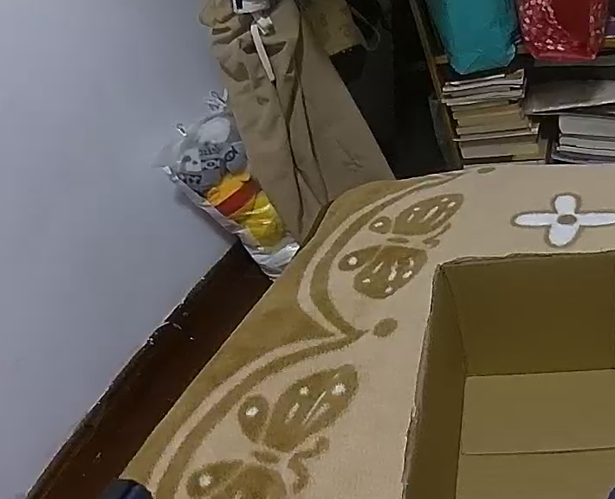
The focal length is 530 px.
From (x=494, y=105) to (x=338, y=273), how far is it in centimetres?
76.5

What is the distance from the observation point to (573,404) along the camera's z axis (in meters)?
0.320

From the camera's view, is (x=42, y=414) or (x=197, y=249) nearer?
(x=42, y=414)

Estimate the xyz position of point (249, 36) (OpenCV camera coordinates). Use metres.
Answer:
(-0.135, -0.468, 1.108)

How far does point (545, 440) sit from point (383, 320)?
0.205 meters

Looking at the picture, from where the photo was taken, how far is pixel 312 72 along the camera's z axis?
1177 mm

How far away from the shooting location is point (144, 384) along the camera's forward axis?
1.251 metres

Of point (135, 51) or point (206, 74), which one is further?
point (206, 74)

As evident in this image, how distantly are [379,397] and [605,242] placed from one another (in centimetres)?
25.4

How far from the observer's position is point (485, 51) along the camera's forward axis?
1.057m

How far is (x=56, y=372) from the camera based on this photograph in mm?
1093

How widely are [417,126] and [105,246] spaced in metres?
0.808

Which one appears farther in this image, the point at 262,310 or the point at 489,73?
the point at 489,73

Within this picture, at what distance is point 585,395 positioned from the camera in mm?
321

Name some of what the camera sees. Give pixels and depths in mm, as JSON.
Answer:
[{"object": "cardboard box", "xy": [562, 456], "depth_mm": 292}, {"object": "blanket", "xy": [258, 421], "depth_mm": 442}]

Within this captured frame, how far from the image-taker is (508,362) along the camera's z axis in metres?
0.353

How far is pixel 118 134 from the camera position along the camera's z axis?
121.2cm

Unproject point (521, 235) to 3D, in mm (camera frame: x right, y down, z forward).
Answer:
(209, -17, 497)
